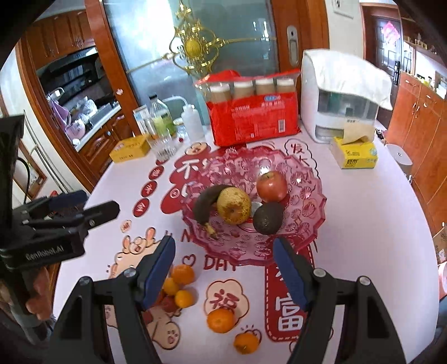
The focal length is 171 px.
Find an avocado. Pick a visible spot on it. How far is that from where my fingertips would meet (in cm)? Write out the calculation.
Where the fingertips would meet: at (225, 239), depth ≈ 12.9 cm
Avocado: at (267, 218), depth ≈ 29.2 cm
Forward = object depth - fingertip depth = 29.2 - 12.9 = 16.3 cm
Right of the fingertips ≈ 7.6 cm
Down from the fingertips ≈ 0.9 cm
Straight-line distance = √(forward² + right² + down²) = √(16.3² + 7.6² + 0.9²) = 18.0 cm
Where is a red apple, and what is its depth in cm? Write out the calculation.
Position in the image: (272, 185)
Edges: (255, 186), (287, 186)
Span in the image = 287 - 255 = 32 px
True span ≈ 6.6 cm
Depth = focal length · true span / span in the image = 171 · 6.6 / 32 = 35.3 cm
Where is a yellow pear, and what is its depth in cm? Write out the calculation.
Position in the image: (234, 205)
Edges: (231, 225), (235, 187)
Span in the image = √((235 - 231)² + (225 - 187)²) = 38 px
True span ≈ 7.2 cm
Depth = focal length · true span / span in the image = 171 · 7.2 / 38 = 32.4 cm
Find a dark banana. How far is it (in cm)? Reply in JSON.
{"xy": [205, 200], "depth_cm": 32.8}
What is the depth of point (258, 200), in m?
0.384
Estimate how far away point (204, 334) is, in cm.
22.2
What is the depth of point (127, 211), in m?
0.435
